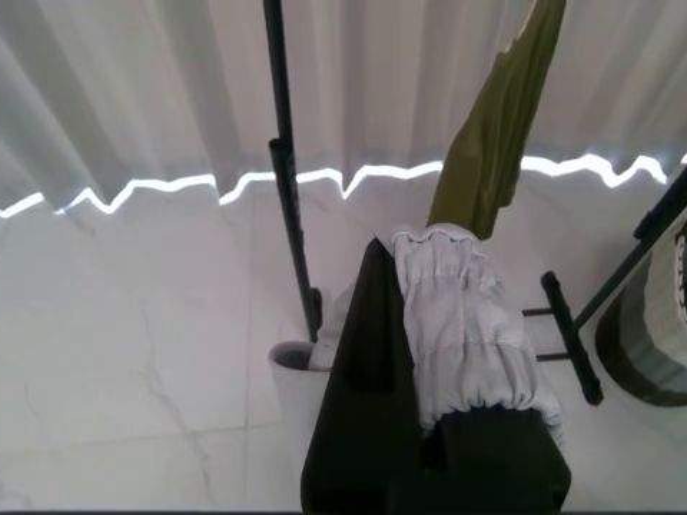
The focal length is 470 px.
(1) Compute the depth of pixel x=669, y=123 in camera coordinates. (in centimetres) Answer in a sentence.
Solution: Measured from the camera, pixel x=669, y=123 is 147.7 centimetres away.
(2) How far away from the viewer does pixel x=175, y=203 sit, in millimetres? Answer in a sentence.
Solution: Along the camera's viewing axis, pixel x=175, y=203 is 1535 millimetres out.
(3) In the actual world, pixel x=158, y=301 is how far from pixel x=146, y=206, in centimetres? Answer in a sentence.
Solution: The segment joining pixel x=158, y=301 and pixel x=146, y=206 has a length of 36.2 centimetres.
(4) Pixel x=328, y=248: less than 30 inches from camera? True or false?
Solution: false
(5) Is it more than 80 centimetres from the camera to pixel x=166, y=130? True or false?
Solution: true
